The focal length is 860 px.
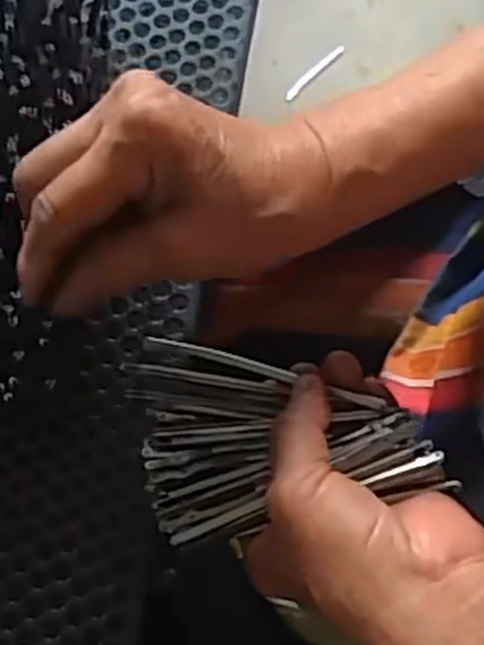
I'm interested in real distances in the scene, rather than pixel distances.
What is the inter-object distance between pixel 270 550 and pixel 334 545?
1.48 inches

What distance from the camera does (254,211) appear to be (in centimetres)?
30.2

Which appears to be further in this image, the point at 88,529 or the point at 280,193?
the point at 88,529

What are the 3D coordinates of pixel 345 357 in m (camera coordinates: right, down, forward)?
(0.042, 0.015, 0.359)

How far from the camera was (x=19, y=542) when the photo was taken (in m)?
0.364

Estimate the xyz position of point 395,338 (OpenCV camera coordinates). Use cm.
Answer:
(8.2, 0.9, 47.1)

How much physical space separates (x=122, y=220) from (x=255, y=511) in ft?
0.415

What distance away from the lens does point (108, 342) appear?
0.387m

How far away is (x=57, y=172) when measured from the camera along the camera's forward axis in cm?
30.3

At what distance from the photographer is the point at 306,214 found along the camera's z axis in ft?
1.026

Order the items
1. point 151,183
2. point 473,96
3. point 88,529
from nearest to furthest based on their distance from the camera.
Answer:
1. point 151,183
2. point 473,96
3. point 88,529

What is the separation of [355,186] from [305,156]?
21 millimetres

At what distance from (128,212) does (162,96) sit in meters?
0.041

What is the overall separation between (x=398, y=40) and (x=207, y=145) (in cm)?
91.9

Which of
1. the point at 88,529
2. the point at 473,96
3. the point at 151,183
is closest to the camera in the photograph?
the point at 151,183

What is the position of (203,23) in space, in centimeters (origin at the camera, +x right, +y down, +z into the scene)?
(-2.0, -15.1, 43.7)

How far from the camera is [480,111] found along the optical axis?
0.321 meters

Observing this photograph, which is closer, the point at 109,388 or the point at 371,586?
the point at 371,586

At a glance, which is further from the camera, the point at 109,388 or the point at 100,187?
the point at 109,388

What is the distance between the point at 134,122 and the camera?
0.282 m

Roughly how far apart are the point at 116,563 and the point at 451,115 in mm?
224

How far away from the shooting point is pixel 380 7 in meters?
1.144

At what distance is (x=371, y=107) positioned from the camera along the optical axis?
0.328 m
